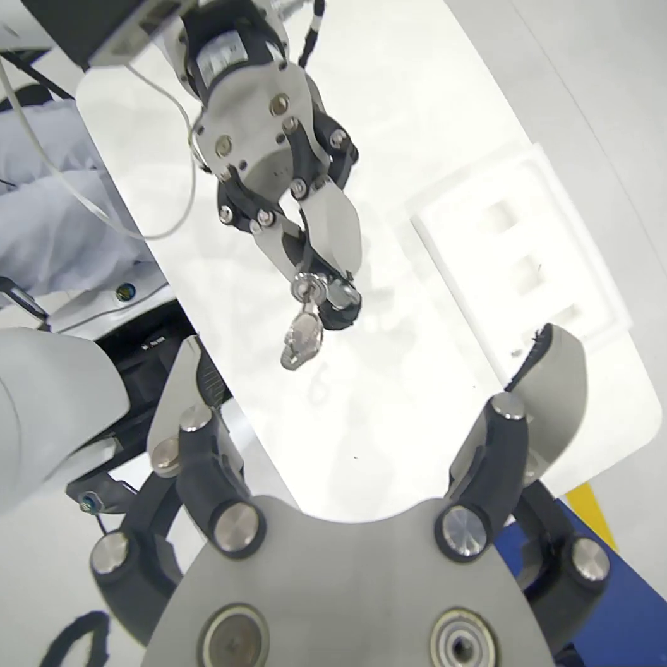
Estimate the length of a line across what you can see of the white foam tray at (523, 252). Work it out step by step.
Real size ≈ 21.8 cm
Edges: (457, 302), (586, 230)
Size in the image = √((586 − 457)² + (302 − 230)²) = 148 px
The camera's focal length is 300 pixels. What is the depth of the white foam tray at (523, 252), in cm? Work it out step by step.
Depth = focal length × real size / size in the image = 300 × 21.8 / 148 = 44.2 cm
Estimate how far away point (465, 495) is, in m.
0.07
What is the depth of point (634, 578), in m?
0.36
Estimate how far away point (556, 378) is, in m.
0.08
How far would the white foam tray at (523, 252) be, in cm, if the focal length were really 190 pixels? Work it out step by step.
Depth = focal length × real size / size in the image = 190 × 21.8 / 148 = 28.0 cm
